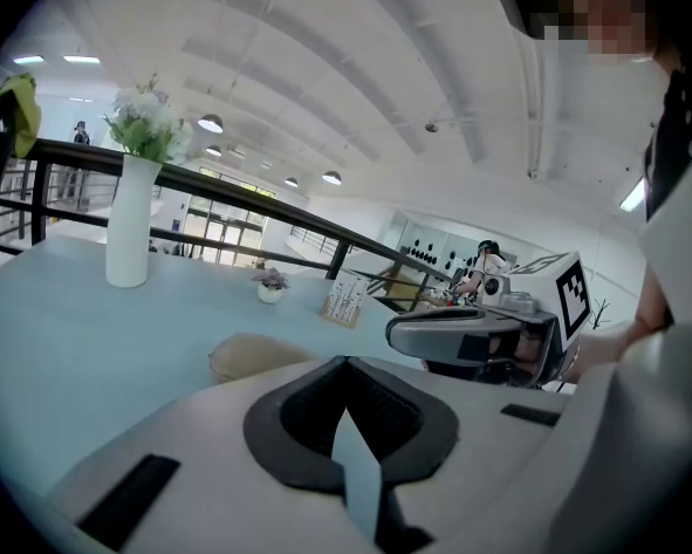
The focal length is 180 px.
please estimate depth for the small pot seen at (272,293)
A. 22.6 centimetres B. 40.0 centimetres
B. 40.0 centimetres
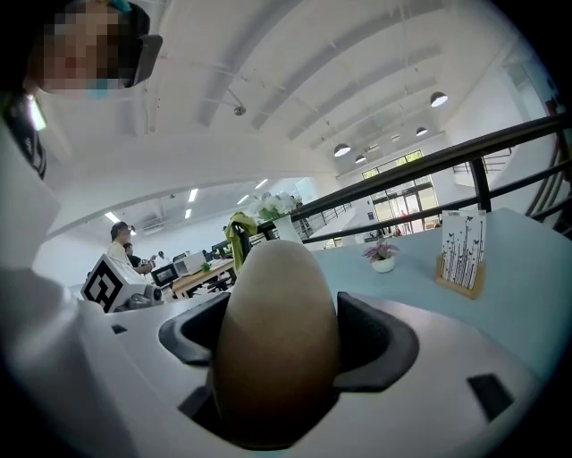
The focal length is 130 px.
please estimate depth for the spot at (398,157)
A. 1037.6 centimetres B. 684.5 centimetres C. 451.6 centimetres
C. 451.6 centimetres
